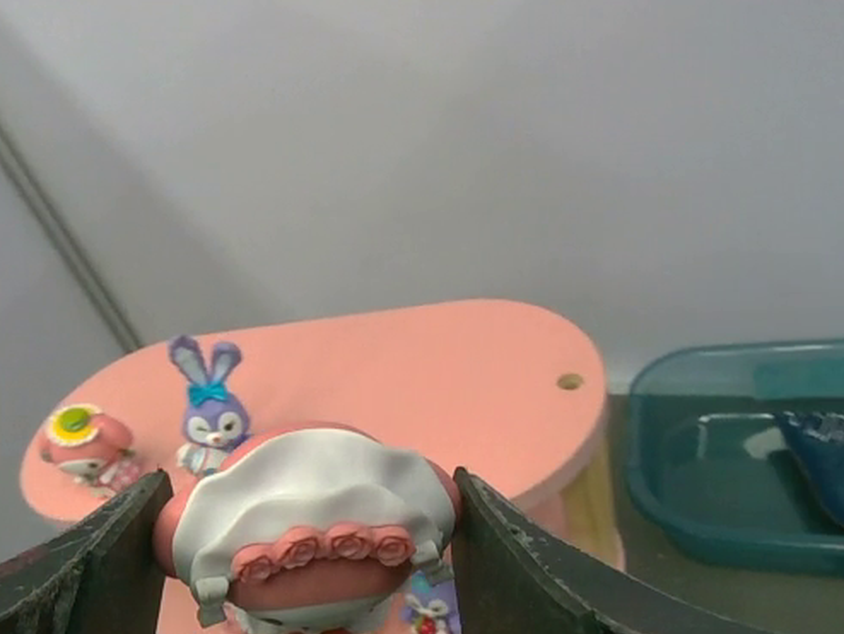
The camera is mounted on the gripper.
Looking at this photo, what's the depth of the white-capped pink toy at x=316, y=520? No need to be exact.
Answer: It's about 11 centimeters away.
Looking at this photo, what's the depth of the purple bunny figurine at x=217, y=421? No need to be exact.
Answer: It's about 36 centimeters away.
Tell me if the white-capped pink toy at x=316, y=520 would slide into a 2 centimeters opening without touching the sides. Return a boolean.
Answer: false
